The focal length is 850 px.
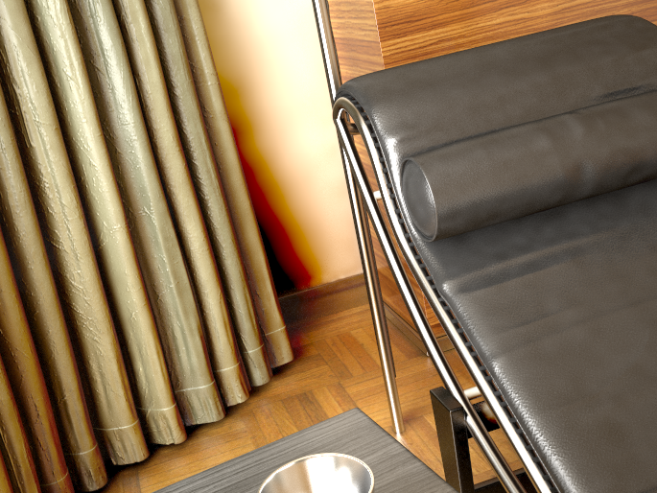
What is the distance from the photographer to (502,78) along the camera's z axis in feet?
4.55

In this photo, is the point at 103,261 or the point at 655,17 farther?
the point at 655,17

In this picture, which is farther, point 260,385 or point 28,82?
point 260,385

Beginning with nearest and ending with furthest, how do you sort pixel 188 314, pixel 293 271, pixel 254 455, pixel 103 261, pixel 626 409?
1. pixel 254 455
2. pixel 626 409
3. pixel 103 261
4. pixel 188 314
5. pixel 293 271

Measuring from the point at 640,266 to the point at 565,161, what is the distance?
19 cm

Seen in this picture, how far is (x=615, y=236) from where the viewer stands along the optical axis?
1.30 meters

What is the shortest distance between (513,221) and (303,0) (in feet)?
3.88

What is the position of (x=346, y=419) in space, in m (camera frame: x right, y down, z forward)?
(0.02, 0.19, 0.94)

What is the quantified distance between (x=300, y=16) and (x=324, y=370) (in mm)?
947

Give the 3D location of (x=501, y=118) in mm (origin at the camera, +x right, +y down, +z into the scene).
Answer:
(276, -205, 1362)

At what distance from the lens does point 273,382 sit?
86.2 inches

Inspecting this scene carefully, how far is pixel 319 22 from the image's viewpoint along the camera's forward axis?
5.17 ft

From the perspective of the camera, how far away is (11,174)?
5.22 feet

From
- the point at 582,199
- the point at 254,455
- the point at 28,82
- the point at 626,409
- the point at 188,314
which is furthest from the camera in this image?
the point at 188,314

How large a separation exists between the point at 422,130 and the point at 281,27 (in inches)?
41.6

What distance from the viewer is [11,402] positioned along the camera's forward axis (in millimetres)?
1552

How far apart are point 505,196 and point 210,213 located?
95cm

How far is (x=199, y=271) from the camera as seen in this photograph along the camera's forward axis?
6.48ft

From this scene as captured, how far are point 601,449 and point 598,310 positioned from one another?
0.72 feet

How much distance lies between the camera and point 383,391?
6.70 feet

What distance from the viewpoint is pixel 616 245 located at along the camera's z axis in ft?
4.24

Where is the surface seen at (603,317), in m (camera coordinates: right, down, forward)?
(0.38, 0.10, 1.20)

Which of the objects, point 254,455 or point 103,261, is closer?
point 254,455
